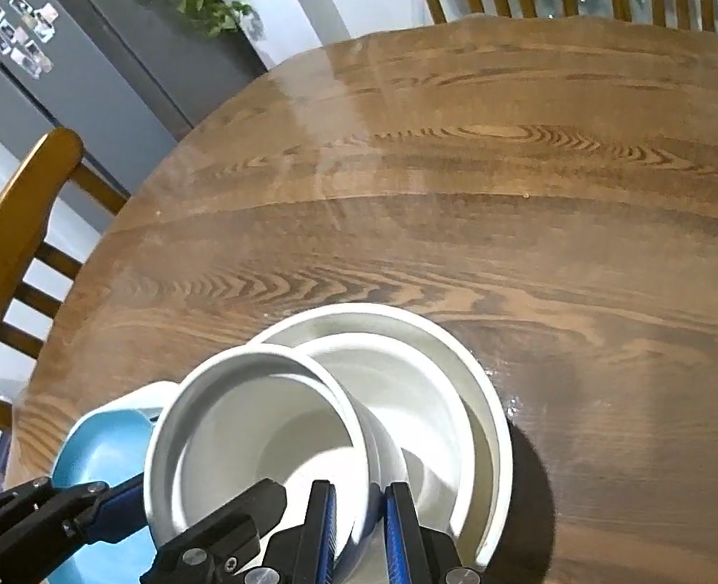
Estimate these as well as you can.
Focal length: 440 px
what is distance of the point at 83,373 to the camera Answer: Approx. 33.5 cm
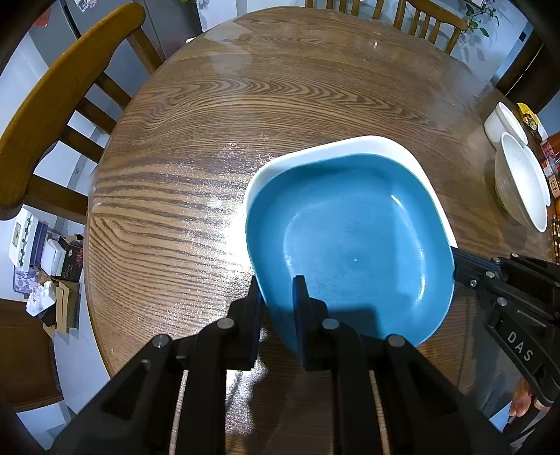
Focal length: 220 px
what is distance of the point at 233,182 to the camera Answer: Approx. 16.6 cm
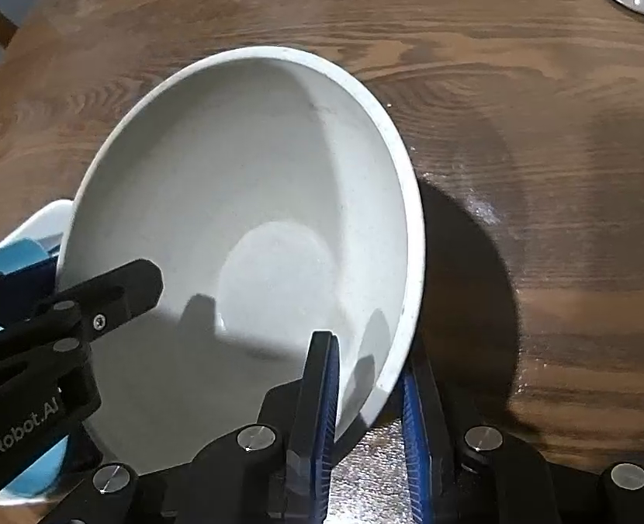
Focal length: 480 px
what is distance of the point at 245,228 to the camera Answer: Approx. 18.5 cm
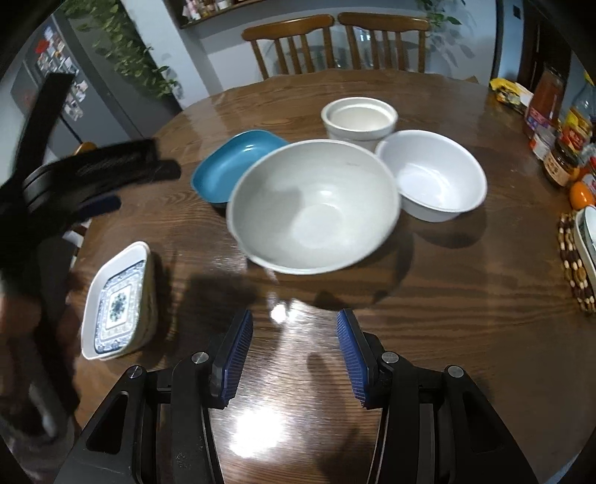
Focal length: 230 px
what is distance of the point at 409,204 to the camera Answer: Approx. 18.3 cm
